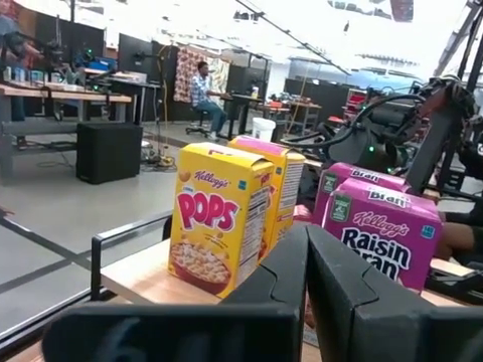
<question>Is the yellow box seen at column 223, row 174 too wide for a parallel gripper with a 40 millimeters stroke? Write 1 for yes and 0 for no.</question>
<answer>1</answer>
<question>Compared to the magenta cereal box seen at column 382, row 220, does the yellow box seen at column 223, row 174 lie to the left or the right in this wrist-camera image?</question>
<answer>left</answer>
